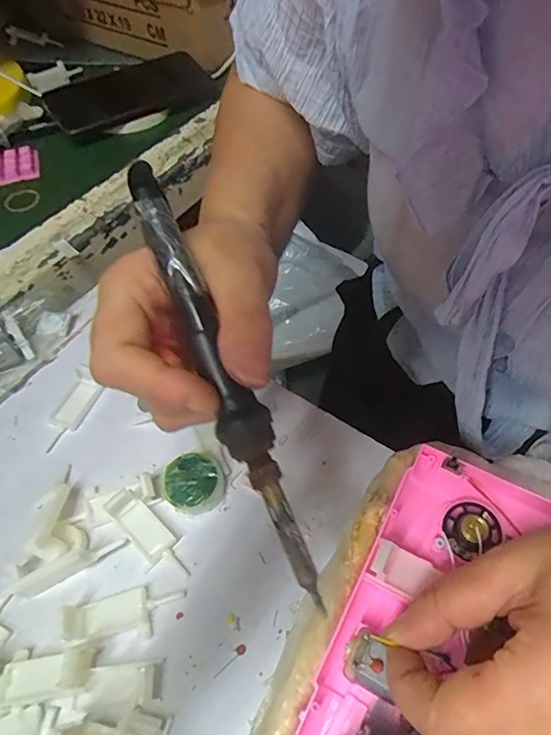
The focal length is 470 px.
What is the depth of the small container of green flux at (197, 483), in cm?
27.7
